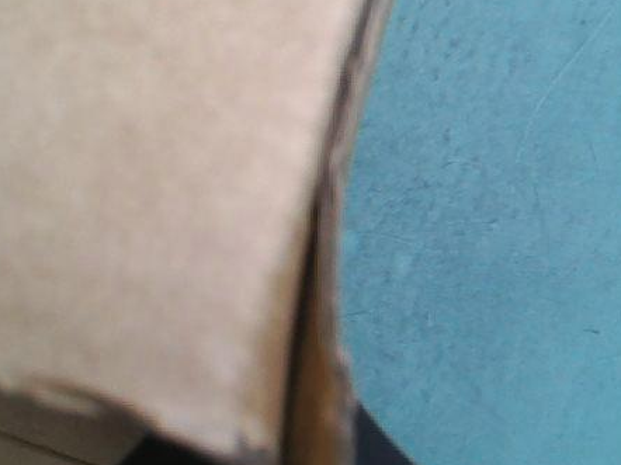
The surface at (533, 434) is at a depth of 25 centimeters.
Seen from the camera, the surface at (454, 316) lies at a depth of 26 centimeters.
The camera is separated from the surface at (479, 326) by 26 centimeters.
